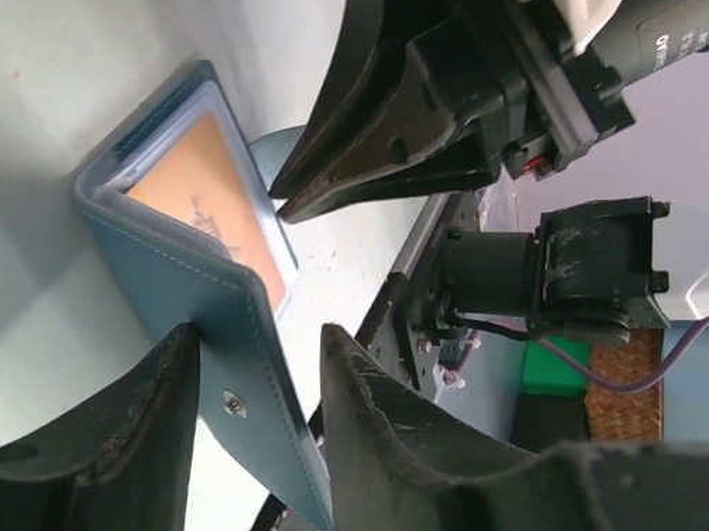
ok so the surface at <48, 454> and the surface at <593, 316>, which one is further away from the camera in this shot surface at <593, 316>
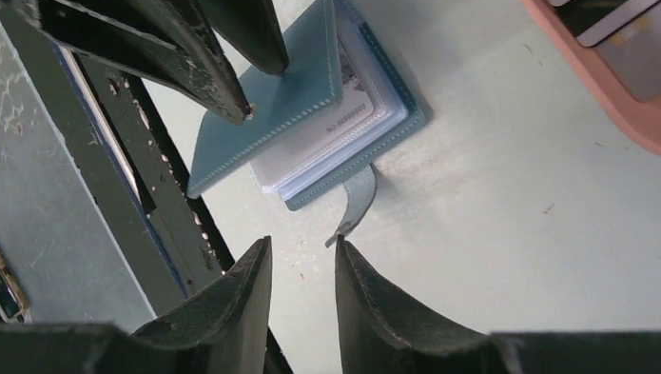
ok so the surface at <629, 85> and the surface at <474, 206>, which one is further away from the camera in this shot surface at <474, 206>
